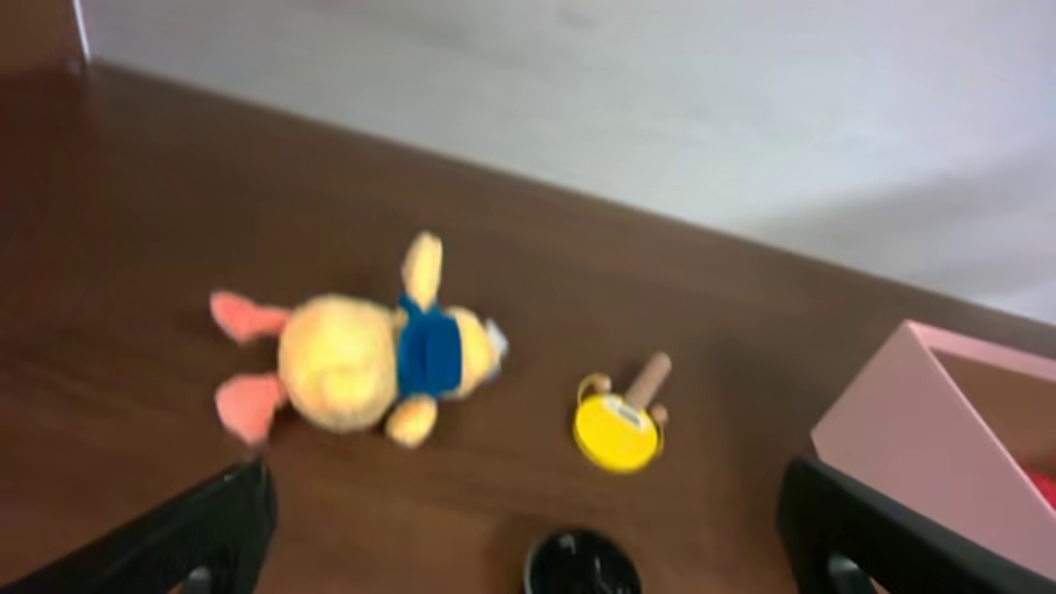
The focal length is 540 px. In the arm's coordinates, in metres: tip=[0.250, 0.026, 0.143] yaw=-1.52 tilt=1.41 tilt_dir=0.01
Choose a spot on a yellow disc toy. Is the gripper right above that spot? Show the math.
Yellow disc toy: at (617, 429)
Going straight down, the gripper lands: below the image
Error right in the image ~ 0.091 m
Error up in the image ~ 0.155 m
Image right, in the arm's axes = (cos(yaw), sin(yaw)) = (cos(-1.52), sin(-1.52)) = (0.051, -0.999)
Image up, in the arm's axes = (-sin(yaw), cos(yaw)) = (0.999, 0.051)
Move = error right * image right + error up * image up = 0.091 * (0.051, -0.999) + 0.155 * (0.999, 0.051) = (0.159, -0.083) m
Goal = tip + move = (0.250, 0.026) + (0.159, -0.083) = (0.409, -0.057) m
Distance to move = sqrt(0.159**2 + (-0.083)**2) = 0.179 m
Lined up (within 0.02 m)? 0.179 >= 0.02, so no
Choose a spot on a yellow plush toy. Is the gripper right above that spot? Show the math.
Yellow plush toy: at (372, 355)
Going straight down, the gripper lands: below the image
Error right in the image ~ -0.051 m
Error up in the image ~ 0.136 m
Image right, in the arm's axes = (cos(yaw), sin(yaw)) = (cos(-1.52), sin(-1.52)) = (0.051, -0.999)
Image up, in the arm's axes = (-sin(yaw), cos(yaw)) = (0.999, 0.051)
Move = error right * image right + error up * image up = -0.051 * (0.051, -0.999) + 0.136 * (0.999, 0.051) = (0.133, 0.058) m
Goal = tip + move = (0.250, 0.026) + (0.133, 0.058) = (0.383, 0.084) m
Distance to move = sqrt(0.133**2 + 0.058**2) = 0.145 m
Lined up (within 0.02 m)? 0.145 >= 0.02, so no
